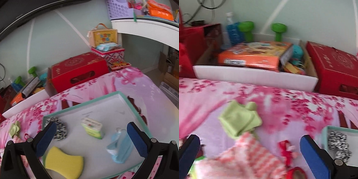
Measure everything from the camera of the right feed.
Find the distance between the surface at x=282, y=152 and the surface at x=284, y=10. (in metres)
Roughly 0.561 metres in a straight line.
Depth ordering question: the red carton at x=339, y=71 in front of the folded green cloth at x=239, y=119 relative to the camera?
no
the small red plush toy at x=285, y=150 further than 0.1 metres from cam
yes
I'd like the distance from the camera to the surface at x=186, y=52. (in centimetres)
About 31.2 centimetres from the camera.
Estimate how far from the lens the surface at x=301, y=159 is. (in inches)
About 9.3 inches.
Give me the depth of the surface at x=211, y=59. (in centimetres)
That's 48.3 centimetres.
